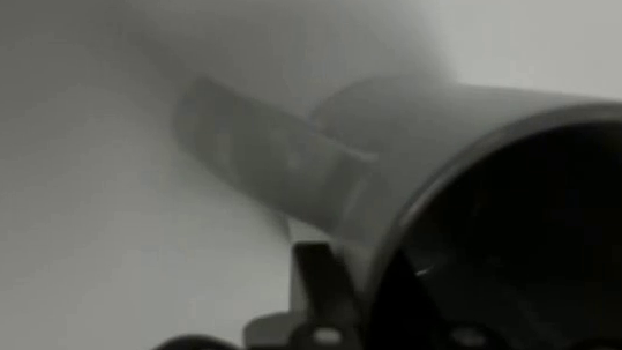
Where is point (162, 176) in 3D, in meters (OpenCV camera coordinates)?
(-0.047, 0.000, 0.263)

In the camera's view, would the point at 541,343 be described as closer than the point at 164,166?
Yes

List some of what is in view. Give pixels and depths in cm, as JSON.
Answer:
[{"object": "handle", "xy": [259, 143], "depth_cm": 26.1}]

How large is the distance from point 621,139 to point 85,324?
0.17 m

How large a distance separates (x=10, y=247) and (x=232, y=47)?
94 mm

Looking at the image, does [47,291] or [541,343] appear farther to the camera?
[47,291]

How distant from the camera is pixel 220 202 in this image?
0.27m

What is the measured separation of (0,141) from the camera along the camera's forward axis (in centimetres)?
25.2

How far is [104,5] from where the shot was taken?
0.25 m

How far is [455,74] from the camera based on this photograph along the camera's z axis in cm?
27.1

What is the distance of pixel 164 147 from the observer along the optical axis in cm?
26.1

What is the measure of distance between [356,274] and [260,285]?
119 millimetres

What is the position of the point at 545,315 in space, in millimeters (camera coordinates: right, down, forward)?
(65, 40, 249)

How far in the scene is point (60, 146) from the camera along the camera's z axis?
255 millimetres

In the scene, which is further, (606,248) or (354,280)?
(606,248)

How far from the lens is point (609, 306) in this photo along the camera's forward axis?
0.22 m

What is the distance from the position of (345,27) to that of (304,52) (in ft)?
0.05

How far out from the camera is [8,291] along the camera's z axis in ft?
0.86
